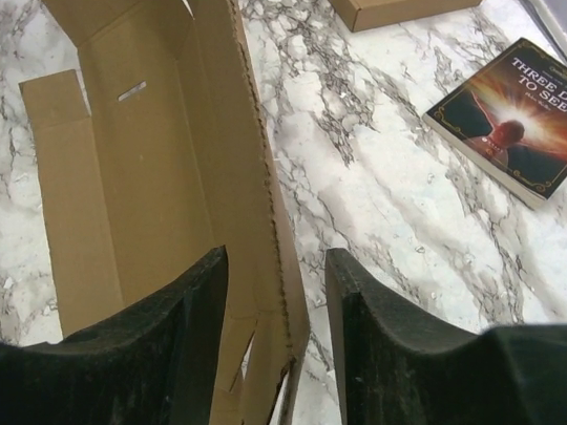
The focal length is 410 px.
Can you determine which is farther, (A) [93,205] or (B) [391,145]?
(B) [391,145]

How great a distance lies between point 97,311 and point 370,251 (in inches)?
8.59

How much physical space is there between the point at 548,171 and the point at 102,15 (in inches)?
16.52

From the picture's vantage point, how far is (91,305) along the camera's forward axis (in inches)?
11.51

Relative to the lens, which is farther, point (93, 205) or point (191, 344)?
point (93, 205)

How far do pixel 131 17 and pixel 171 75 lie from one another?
0.06 m

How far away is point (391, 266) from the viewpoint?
0.35 meters

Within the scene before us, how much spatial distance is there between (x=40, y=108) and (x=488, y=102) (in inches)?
17.07

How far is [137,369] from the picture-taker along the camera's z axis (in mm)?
63

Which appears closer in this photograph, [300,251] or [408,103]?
[300,251]

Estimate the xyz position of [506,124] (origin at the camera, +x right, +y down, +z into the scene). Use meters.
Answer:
(0.237, -0.094, 0.429)

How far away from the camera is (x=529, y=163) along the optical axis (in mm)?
402

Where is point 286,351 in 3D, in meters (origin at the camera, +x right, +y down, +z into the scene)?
(0.001, 0.051, 0.152)

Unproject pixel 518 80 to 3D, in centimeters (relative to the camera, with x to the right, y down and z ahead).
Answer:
(27.2, -15.3, 46.4)

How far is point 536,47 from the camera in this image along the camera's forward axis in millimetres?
496

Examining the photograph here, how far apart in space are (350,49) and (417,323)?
1.470ft

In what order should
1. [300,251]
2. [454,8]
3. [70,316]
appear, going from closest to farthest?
[70,316]
[300,251]
[454,8]

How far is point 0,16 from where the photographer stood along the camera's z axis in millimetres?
441

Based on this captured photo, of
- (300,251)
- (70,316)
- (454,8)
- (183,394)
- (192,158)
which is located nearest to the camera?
(183,394)

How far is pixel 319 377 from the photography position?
0.31m

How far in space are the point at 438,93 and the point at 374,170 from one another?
138 mm

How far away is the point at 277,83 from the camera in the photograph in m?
0.44

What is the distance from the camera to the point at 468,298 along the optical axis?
0.35 metres
